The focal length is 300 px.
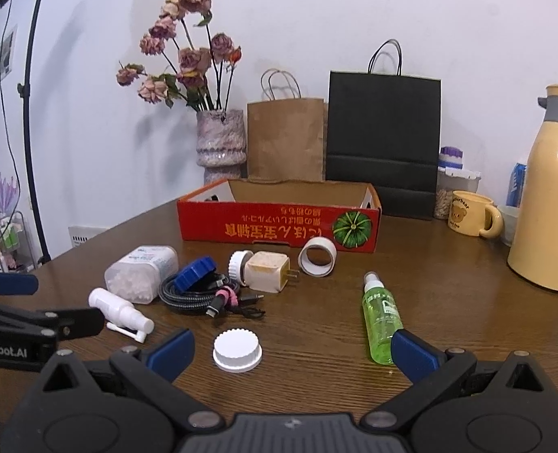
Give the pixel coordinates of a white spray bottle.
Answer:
(121, 312)

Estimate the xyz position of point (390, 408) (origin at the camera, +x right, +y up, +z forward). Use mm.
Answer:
(25, -40, 55)

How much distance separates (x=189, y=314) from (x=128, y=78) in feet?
2.394

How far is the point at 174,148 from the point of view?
0.911m

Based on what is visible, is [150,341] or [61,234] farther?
[61,234]

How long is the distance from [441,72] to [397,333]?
762 mm

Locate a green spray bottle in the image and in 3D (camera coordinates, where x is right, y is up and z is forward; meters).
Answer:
[380, 320], at (0.086, -0.079, 0.235)

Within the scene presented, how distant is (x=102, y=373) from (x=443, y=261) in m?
0.463

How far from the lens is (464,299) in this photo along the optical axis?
0.309 m

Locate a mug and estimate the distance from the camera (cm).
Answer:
(471,219), 52.2 cm

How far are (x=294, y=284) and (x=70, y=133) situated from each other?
125.1 centimetres

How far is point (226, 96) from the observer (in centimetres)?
78.4

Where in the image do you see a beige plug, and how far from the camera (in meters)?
(267, 274), 0.334 meters

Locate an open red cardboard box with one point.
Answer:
(279, 221)

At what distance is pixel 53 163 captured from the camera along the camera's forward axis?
1125 millimetres

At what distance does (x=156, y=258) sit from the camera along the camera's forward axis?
1.097 feet

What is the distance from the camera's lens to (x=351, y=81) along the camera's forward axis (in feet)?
1.995

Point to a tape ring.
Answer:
(318, 257)

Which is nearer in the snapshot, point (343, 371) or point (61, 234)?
point (343, 371)

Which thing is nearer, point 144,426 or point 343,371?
point 144,426

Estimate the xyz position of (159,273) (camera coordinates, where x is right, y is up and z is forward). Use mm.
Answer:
(-137, -51, 322)

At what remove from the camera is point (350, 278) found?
369mm

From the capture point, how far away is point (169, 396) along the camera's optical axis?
0.196 feet
